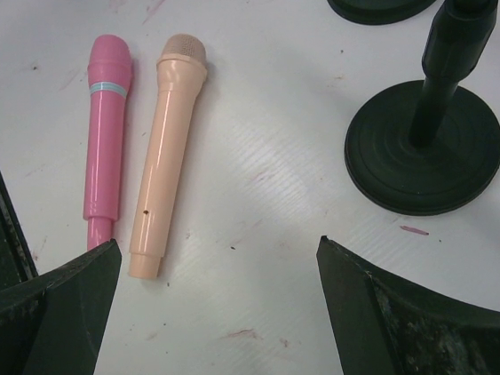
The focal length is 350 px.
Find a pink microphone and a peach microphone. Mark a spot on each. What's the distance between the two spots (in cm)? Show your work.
Pink microphone: pixel (106, 139), depth ≈ 34.5 cm
Peach microphone: pixel (167, 155), depth ≈ 31.6 cm
Gap in the image plane ≈ 7.0 cm
Depth gap = 34.5 - 31.6 = 2.9 cm
Total distance = √(gap in the image plane² + depth gap²) = √(7.0² + 2.9²) = 7.6 cm
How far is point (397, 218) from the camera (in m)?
0.267
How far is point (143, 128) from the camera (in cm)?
37.2
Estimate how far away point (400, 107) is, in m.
0.274
